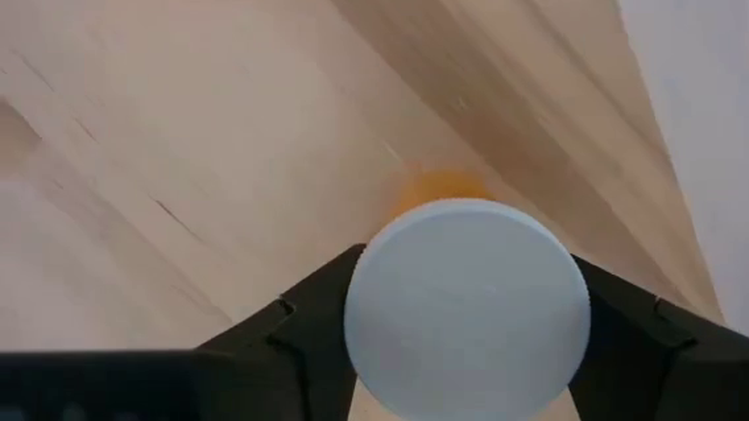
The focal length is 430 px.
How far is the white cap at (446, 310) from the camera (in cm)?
7.8
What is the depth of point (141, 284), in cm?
16.4
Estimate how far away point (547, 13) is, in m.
0.148
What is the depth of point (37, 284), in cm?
16.4
